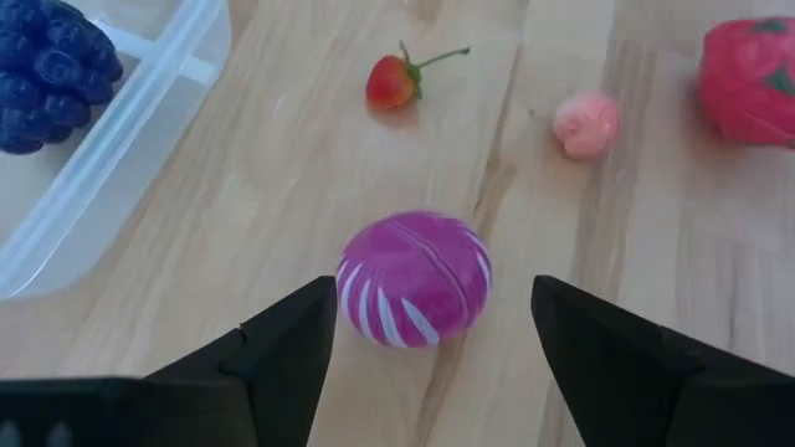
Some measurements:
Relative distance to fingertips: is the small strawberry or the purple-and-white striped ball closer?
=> The purple-and-white striped ball
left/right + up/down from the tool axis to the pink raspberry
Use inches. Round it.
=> Right: 3 inches / up: 1 inch
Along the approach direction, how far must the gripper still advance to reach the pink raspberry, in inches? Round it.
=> Approx. 3 inches
